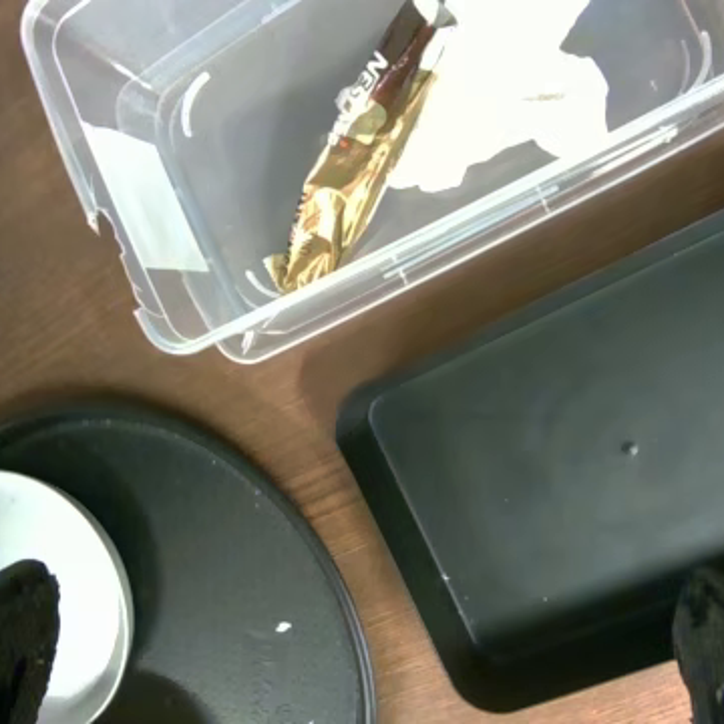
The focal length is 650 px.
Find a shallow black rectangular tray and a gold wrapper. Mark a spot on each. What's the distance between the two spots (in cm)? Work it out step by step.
Shallow black rectangular tray: pixel (718, 415), depth ≈ 33.4 cm
Gold wrapper: pixel (379, 103), depth ≈ 30.1 cm
Difference across the image ≈ 22.9 cm
Depth difference = 33.4 - 30.1 = 3.3 cm
Straight-line distance = sqrt(difference across the image^2 + depth difference^2) = sqrt(22.9^2 + 3.3^2) = 23.1 cm
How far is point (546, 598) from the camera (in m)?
0.362
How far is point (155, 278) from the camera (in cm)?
31.1
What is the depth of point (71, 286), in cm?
42.9
